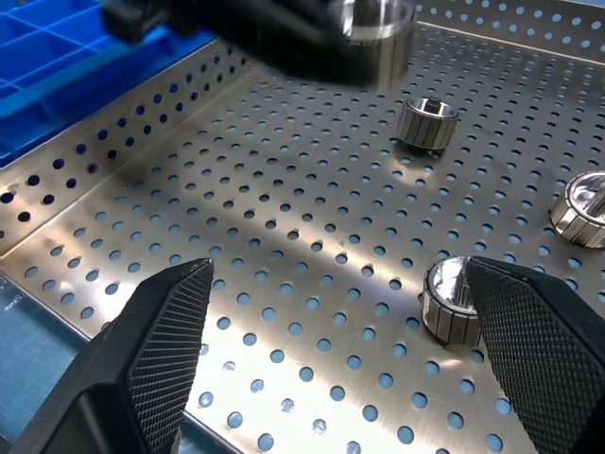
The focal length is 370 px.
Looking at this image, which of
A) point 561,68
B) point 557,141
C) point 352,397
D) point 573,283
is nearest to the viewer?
point 352,397

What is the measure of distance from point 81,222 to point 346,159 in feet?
0.56

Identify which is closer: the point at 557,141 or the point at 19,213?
the point at 19,213

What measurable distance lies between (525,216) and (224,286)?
18.0 centimetres

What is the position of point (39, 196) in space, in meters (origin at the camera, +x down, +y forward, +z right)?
(-0.016, 0.211, -0.146)

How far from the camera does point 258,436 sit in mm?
148

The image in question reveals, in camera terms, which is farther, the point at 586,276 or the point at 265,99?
the point at 265,99

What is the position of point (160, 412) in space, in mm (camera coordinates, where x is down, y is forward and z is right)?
(34, 67, -24)

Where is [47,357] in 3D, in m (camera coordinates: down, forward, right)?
(0.059, 0.166, -0.112)

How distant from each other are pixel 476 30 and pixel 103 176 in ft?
1.19

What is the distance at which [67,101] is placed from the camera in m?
0.21

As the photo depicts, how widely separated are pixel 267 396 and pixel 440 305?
83 mm

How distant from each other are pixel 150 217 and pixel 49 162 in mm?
62

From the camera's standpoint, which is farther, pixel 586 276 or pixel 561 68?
pixel 561 68

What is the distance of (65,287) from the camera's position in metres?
0.19

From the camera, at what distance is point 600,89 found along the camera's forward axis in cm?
30.9

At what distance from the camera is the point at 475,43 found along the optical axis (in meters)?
0.36

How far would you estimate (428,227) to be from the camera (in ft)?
0.72

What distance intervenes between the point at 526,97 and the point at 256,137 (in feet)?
0.72

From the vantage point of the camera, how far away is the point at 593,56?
0.33 m

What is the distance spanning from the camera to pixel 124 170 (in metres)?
0.25

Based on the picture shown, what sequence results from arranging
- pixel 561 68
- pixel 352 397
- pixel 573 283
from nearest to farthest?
pixel 352 397 < pixel 573 283 < pixel 561 68

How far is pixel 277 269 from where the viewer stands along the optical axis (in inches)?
7.87
